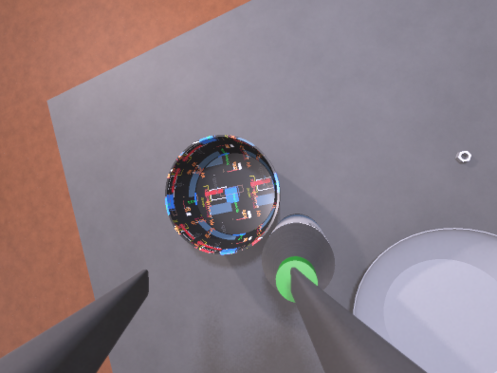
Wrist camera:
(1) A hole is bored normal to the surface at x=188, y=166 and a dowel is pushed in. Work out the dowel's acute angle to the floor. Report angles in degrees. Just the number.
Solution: 7
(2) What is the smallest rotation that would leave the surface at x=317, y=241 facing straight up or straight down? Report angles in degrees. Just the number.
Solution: 61
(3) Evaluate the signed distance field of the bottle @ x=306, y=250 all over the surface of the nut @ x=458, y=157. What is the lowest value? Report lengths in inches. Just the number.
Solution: 7.7
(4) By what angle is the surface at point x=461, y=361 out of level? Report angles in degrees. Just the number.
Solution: 0
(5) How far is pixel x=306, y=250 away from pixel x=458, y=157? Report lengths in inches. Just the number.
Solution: 10.3
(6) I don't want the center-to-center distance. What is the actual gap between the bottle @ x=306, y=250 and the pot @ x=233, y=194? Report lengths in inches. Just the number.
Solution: 0.2
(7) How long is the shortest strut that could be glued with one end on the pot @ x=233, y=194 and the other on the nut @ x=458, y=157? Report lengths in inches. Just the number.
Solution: 9.0
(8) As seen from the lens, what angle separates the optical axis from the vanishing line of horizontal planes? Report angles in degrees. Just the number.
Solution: 79
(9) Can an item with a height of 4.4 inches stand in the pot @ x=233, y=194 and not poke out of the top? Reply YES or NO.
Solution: NO.
